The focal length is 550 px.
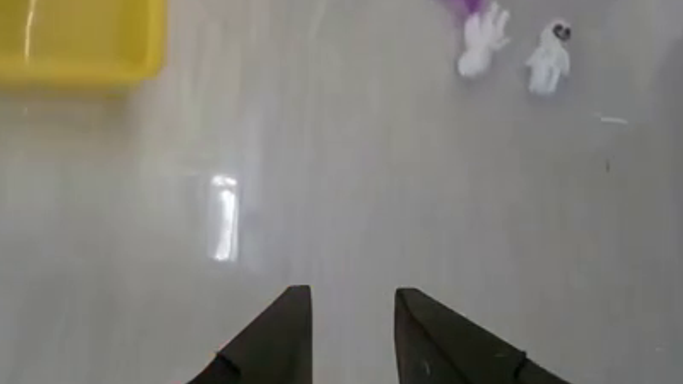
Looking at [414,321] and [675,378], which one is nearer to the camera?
[414,321]

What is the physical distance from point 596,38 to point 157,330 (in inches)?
9.64

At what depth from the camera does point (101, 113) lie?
19.7 cm

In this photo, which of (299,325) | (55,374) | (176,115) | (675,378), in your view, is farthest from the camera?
(675,378)

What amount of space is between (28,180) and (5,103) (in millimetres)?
28

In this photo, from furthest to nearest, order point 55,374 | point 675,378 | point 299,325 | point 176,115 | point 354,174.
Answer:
point 675,378 > point 354,174 > point 176,115 > point 55,374 > point 299,325

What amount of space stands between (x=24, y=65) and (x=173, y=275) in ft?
0.29

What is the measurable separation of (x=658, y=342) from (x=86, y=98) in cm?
28.1

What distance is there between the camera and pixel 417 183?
0.784 ft

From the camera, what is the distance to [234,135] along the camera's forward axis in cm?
21.3

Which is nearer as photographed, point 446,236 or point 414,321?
point 414,321

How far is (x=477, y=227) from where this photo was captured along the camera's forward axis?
0.25 metres

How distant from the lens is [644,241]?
11.02 inches

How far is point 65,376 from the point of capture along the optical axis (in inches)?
7.19

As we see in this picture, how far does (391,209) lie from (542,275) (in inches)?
3.15

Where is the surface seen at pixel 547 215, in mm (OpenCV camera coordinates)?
(94, 11, 261)

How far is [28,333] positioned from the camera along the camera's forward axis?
0.591 feet

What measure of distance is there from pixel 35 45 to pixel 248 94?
77mm

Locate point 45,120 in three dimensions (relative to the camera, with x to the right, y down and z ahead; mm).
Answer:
(-105, -25, 189)

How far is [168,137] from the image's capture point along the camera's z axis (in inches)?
8.03

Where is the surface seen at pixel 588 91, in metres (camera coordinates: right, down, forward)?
(0.119, -0.048, 0.277)

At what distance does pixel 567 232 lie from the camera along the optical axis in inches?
10.39

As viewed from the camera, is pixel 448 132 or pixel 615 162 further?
pixel 615 162
